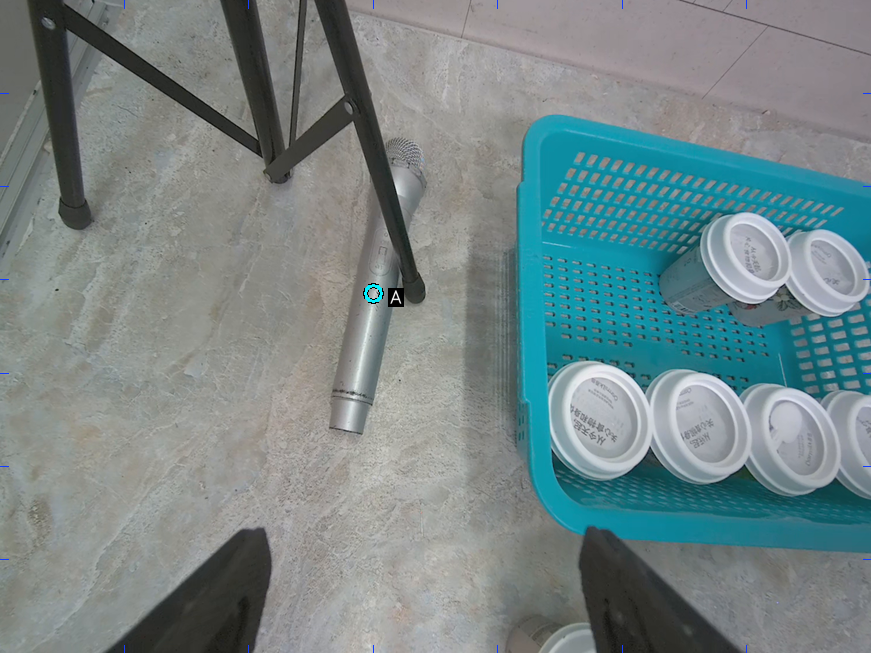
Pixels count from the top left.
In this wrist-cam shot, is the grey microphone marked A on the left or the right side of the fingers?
Left.
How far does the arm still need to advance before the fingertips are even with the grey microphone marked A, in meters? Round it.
Roughly 0.21 m.
